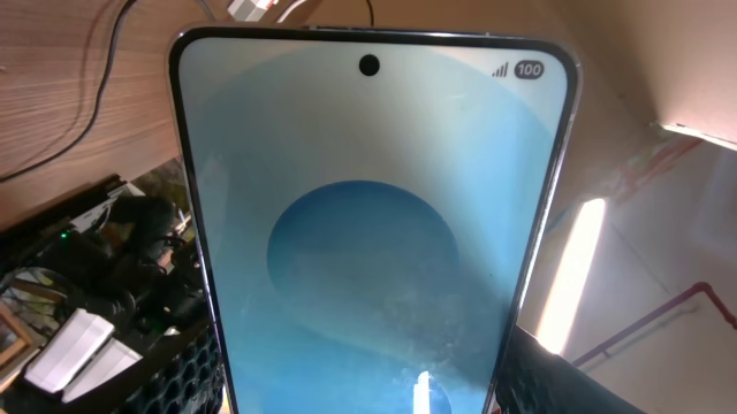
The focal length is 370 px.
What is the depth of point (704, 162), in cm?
249.8
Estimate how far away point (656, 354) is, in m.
2.327
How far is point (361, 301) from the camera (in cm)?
8.4
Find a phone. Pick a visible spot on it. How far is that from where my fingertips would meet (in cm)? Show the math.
Where the fingertips would meet: pixel (365, 340), depth ~ 9.5 cm
Phone: pixel (372, 138), depth ~ 6.9 cm
Ahead = object depth - fingertip depth = 6.9 - 9.5 = -2.6 cm
Right of the fingertips ~ 0.2 cm
Down from the fingertips ~ -4.7 cm
Total distance = sqrt(ahead**2 + right**2 + down**2) = sqrt((-2.6)**2 + 0.2**2 + (-4.7)**2) = 5.4 cm
